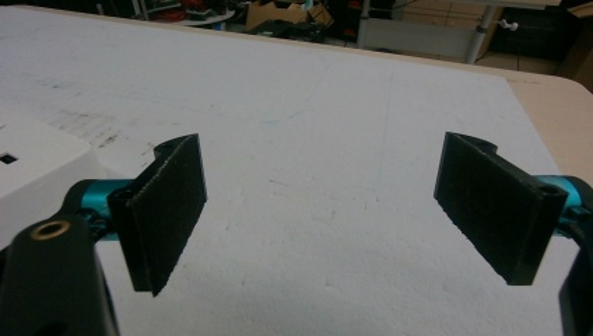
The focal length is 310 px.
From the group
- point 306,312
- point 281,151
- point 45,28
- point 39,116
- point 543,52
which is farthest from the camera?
point 543,52

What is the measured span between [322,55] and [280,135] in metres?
0.19

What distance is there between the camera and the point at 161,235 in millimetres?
77

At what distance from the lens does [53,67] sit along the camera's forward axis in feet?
1.05

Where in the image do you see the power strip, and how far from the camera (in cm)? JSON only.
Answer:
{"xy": [34, 160], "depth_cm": 15.0}

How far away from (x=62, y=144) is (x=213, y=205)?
8.6cm

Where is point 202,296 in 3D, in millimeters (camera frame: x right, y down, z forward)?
(-41, 56, 131)

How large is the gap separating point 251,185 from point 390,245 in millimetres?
88

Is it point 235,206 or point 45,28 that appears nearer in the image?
point 235,206

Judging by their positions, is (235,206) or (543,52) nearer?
(235,206)

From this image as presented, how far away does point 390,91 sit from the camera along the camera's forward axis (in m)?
0.30

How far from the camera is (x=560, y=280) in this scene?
0.14 m

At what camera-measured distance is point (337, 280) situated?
13.9cm

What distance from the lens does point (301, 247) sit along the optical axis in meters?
0.15

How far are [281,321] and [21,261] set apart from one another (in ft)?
0.31

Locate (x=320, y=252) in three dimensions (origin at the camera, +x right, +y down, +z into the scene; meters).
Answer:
(0.012, 0.042, 0.151)

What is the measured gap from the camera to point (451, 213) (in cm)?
10.1

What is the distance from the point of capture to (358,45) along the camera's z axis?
68.18 inches
